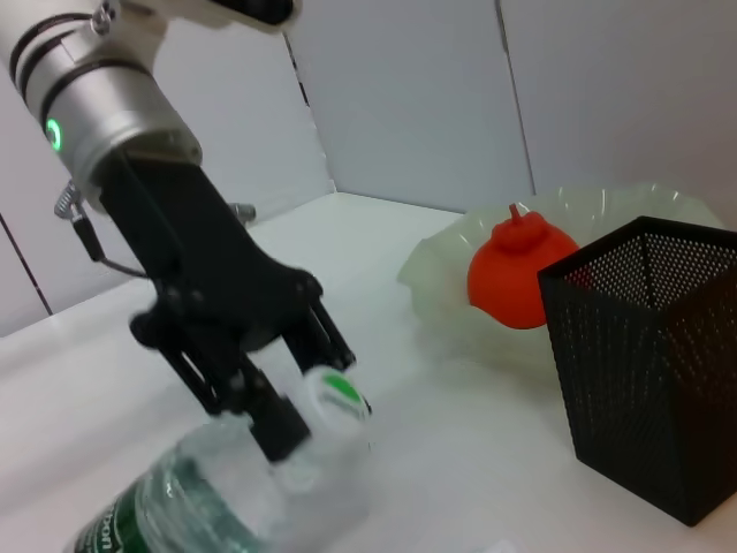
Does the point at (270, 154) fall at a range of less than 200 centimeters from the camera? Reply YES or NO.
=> YES
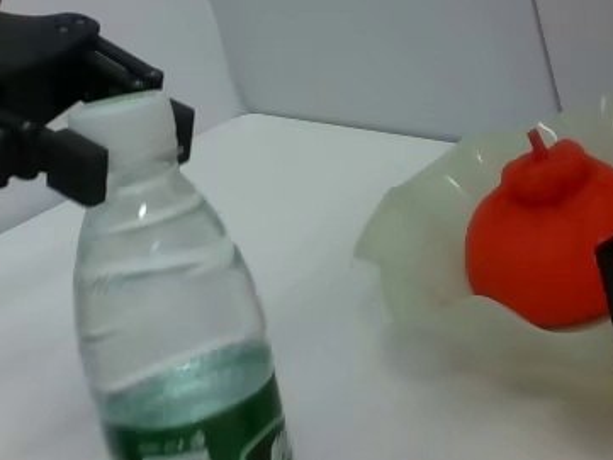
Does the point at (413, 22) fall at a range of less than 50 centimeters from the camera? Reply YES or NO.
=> NO
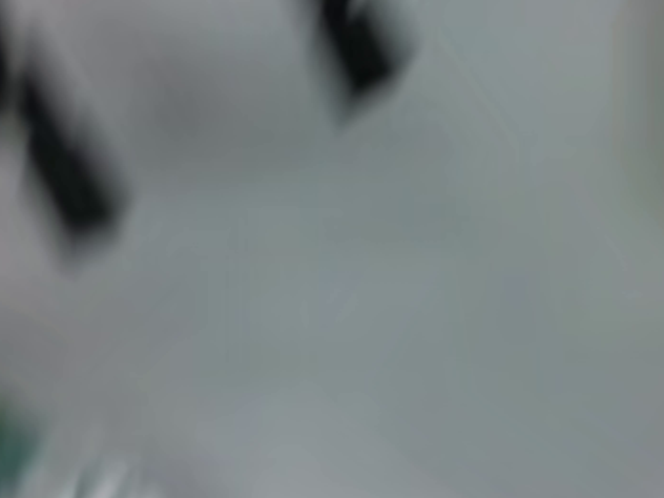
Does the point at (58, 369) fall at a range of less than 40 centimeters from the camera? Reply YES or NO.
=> YES
